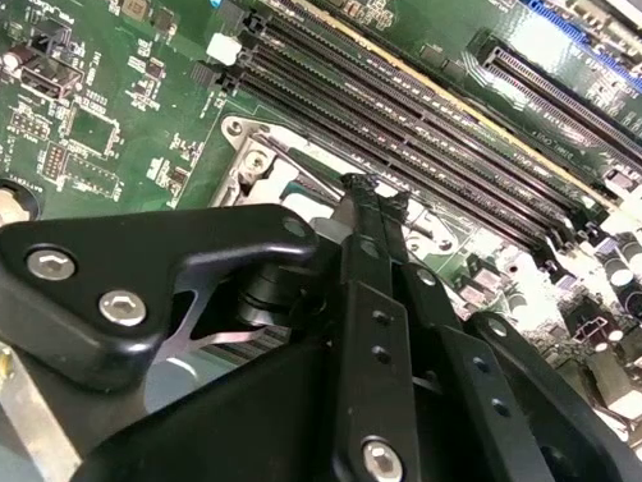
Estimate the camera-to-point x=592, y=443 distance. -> 88mm
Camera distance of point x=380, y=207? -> 151mm
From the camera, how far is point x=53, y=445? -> 66mm
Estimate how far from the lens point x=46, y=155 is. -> 195mm
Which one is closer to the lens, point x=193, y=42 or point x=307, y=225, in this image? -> point x=307, y=225
